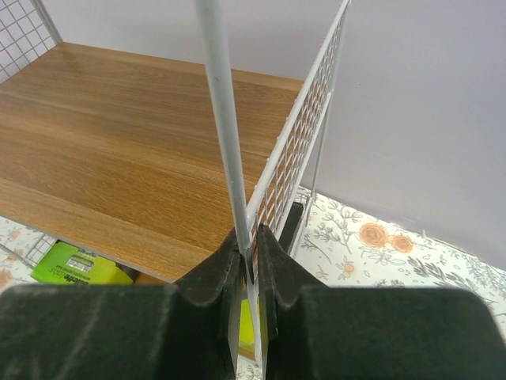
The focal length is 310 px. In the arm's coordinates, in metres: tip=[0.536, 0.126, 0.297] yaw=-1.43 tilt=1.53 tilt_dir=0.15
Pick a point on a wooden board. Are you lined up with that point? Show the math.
Wooden board: at (111, 168)
Going straight down, the gripper lands at: (252, 257)
Gap right in the image: about -0.099 m
Gap up in the image: about 0.069 m
Image right, in the arm's axes = (cos(yaw), sin(yaw)) = (cos(-1.43), sin(-1.43)) = (0.140, -0.990)
Image up, in the arm's axes = (-sin(yaw), cos(yaw)) = (0.990, 0.140)
Move = gap right * image right + gap up * image up = -0.099 * (0.140, -0.990) + 0.069 * (0.990, 0.140) = (0.054, 0.108) m
New position = tip + move = (0.536, 0.126) + (0.054, 0.108) = (0.590, 0.234) m
Length of the move = sqrt(0.054^2 + 0.108^2) = 0.121 m
Lined up (within 0.02 m)? 0.121 >= 0.02, so no
